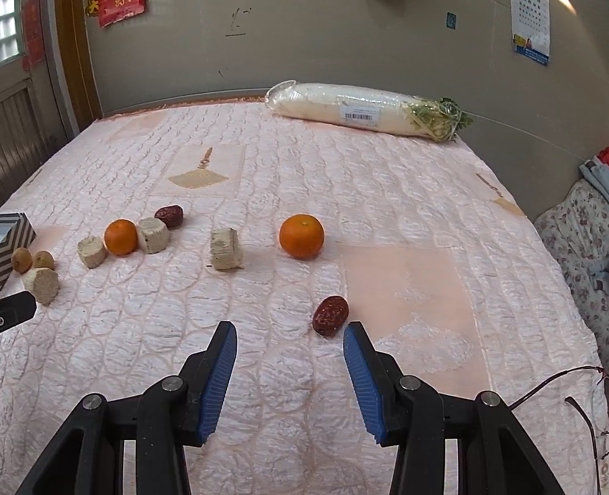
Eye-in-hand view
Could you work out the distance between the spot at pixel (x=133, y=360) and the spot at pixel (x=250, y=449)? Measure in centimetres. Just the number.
9.5
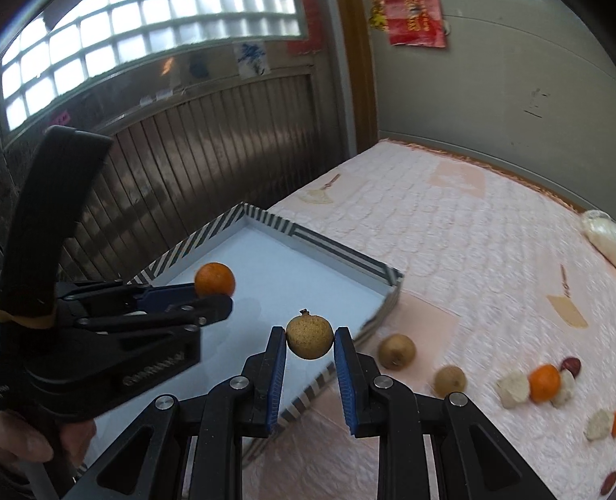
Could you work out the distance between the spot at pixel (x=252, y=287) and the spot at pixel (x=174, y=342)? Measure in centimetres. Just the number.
16.0
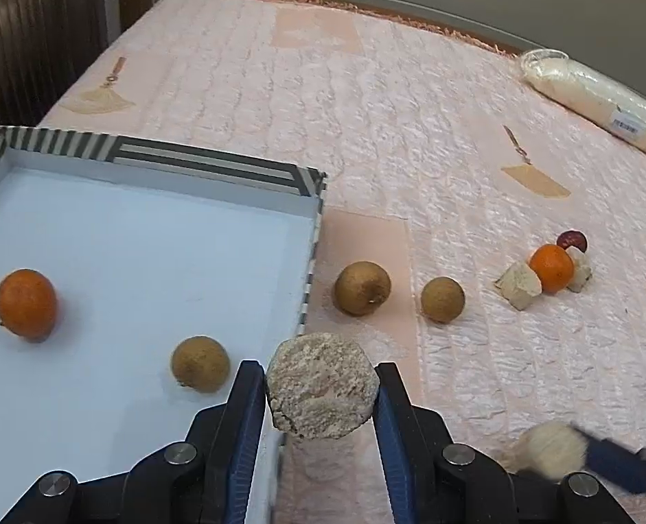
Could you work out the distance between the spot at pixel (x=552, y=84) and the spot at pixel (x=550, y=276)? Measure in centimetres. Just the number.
34.6
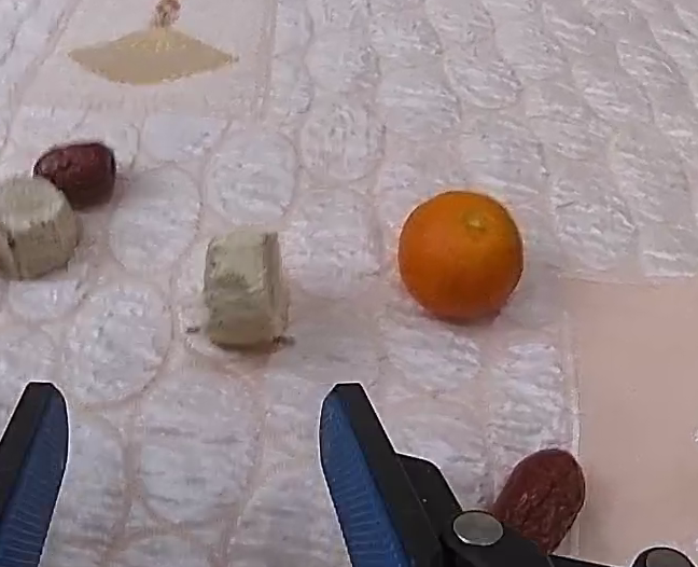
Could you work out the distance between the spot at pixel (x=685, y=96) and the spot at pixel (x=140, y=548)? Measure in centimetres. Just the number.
26.2
